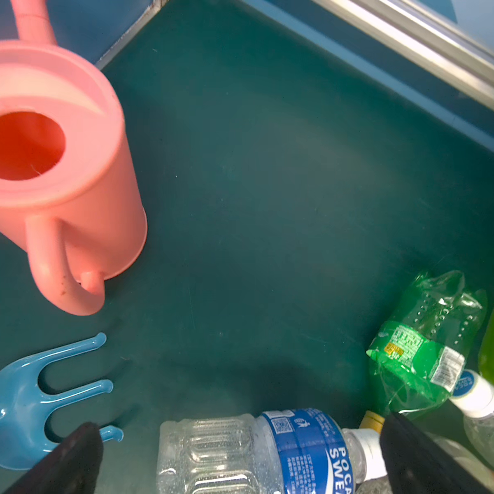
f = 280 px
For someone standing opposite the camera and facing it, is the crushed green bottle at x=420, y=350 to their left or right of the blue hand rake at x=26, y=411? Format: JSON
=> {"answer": "left"}
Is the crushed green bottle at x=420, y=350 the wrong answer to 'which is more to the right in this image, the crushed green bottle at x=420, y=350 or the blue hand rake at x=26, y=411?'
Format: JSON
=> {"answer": "no"}
